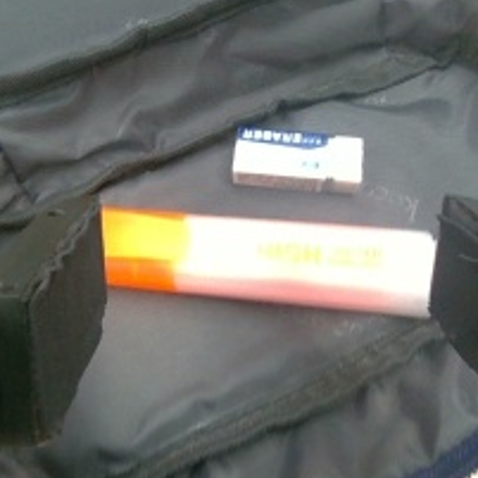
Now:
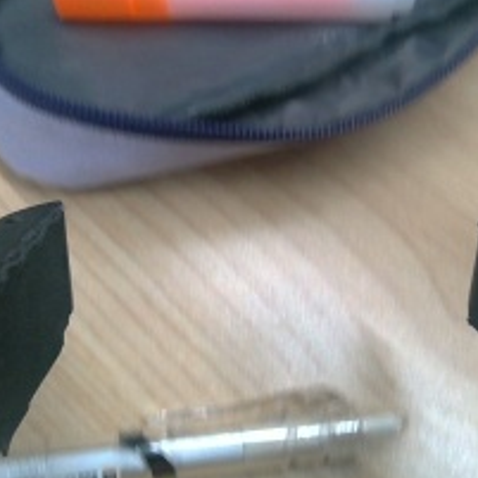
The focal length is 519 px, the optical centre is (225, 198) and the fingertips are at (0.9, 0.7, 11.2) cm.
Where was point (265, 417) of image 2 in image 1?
out of view
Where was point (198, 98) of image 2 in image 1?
[199, 412]
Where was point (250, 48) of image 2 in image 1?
[266, 334]
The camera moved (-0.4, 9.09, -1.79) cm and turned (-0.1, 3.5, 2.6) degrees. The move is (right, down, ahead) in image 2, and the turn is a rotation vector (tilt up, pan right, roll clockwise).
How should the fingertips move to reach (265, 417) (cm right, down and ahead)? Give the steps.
Same point in image 1: out of view, so can't triangulate
Estimated depth ≈ 12.0 cm
Right of the camera = (x − centre x) × depth / focal length = (265 − 225) × 12.0 / 519 = 0.9 cm
Down from the camera = (y − centre y) × depth / focal length = (417 − 198) × 12.0 / 519 = 5.1 cm
Offset = (right, down, depth) − fingertips = (0.9, 5.1, 12.0) − (0.9, 0.7, 11.2) = (0.0, 4.4, 0.8) cm
Between the fingers? no
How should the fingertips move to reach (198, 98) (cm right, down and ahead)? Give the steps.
Same point in image 1: (199, 412)
Lens distortion: small
Without the rotation = (199, 412) rotated by (0.1, -3.5, -2.6) degrees = (177, 414)
Shift in y = 414 − 98 = 316 px
Pixels from centre = 414 − 198 = 216 px
Depth = (focal length × move down − pixels from centre × move ahead) / shift = (519 × 9.09 − 216 × (-1.79)) / 316 = (4717.71 − (-386.64)) / 316 = 5104.35 / 316 = 16.2 cm
Right of the camera = (x − centre x) × depth / focal length = (198 − 225) × 16.2 / 519 = -0.8 cm
Down from the camera = (y − centre y) × depth / focal length = (98 − 198) × 16.2 / 519 = -3.1 cm
Offset = (right, down, depth) − fingertips = (-0.8, -3.1, 16.2) − (0.9, 0.7, 11.2) = (-1.7, -3.8, 5.0) cm
Between the fingers? no
